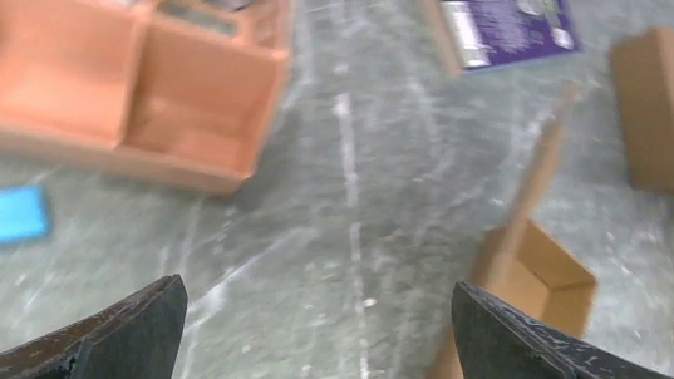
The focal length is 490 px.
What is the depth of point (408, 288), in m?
0.40
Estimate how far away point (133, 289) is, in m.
0.31
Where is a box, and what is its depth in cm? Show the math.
Pixel: (668, 74)
Edge pixels: (667, 29), (667, 192)
Size in pixels = 192 - 29 = 163 px
True size ≈ 18.7 cm
Depth = focal length · true size / size in pixels = 490 · 18.7 / 163 = 56.2 cm
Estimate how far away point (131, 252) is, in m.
0.32
